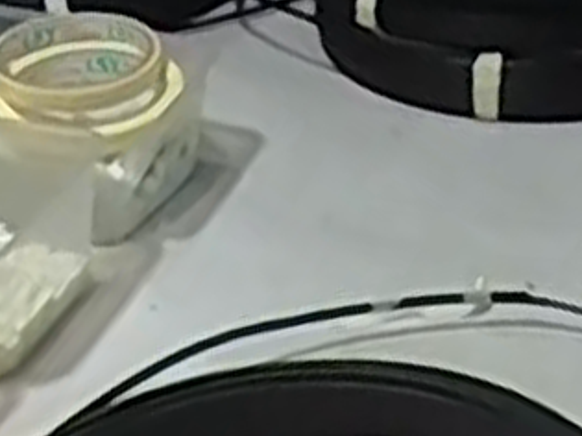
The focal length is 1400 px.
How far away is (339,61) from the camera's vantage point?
870mm

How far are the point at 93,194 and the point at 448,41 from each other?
231 mm

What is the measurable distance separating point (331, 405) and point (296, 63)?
0.369m

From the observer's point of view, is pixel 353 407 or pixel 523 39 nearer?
pixel 353 407

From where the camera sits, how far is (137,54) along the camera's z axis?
2.503ft

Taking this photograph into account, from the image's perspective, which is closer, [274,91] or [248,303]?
[248,303]

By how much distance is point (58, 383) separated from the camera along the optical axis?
64.4cm

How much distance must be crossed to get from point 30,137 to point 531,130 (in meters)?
0.279

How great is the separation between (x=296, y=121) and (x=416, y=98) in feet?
0.242

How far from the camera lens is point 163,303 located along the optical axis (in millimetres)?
693

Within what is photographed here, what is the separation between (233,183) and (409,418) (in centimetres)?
25.5

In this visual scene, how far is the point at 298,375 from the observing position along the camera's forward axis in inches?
21.95

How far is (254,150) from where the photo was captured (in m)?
0.803

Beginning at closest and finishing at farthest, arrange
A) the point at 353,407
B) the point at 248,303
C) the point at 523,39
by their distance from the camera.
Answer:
the point at 353,407 < the point at 248,303 < the point at 523,39

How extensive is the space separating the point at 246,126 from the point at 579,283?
0.248 m

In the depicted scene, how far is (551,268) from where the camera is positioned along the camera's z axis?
2.224 ft

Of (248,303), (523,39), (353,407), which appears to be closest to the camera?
(353,407)

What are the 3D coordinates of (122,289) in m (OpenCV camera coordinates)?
(-0.082, 0.035, 0.703)

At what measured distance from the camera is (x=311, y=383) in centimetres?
55.6

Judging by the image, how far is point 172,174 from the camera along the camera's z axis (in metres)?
0.759

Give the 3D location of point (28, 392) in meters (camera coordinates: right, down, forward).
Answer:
(-0.115, 0.077, 0.638)

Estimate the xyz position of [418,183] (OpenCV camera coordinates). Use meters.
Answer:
(0.069, -0.018, 0.753)
